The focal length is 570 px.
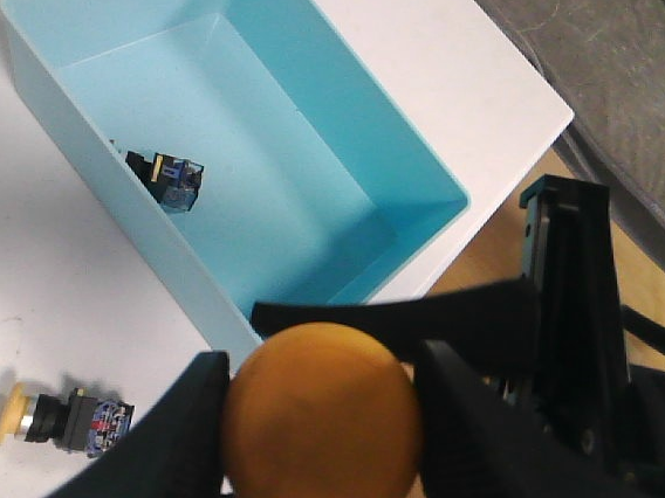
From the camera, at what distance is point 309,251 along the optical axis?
0.528 metres

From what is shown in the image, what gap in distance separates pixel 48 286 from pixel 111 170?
104 millimetres

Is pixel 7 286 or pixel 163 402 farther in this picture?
pixel 7 286

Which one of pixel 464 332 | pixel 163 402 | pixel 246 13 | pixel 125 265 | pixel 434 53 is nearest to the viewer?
pixel 163 402

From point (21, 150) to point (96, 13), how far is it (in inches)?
4.78

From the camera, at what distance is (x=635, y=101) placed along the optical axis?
979 millimetres

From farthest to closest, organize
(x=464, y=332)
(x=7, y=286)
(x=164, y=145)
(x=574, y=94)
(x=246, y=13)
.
(x=574, y=94)
(x=246, y=13)
(x=164, y=145)
(x=7, y=286)
(x=464, y=332)

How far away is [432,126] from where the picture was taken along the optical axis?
0.663 meters

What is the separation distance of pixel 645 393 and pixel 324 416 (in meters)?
0.087

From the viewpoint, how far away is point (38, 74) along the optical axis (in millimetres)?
391

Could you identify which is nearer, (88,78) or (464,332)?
(464,332)

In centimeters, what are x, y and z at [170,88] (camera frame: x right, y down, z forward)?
(-14.7, -14.6, 51.5)

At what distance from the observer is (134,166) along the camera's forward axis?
1.472 ft

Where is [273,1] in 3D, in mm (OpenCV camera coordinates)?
(-55, -231, 525)

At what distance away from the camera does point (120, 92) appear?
0.491 meters

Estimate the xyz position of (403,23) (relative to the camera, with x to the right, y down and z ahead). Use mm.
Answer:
(88, -281, 701)

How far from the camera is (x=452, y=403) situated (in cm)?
9.1

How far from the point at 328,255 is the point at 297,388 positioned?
43.8 centimetres

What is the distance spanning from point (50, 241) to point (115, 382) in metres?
0.116

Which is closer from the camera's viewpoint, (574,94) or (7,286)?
(7,286)

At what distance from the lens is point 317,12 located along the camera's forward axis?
0.502m

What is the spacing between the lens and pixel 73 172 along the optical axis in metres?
0.459

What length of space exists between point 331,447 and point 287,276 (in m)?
0.416
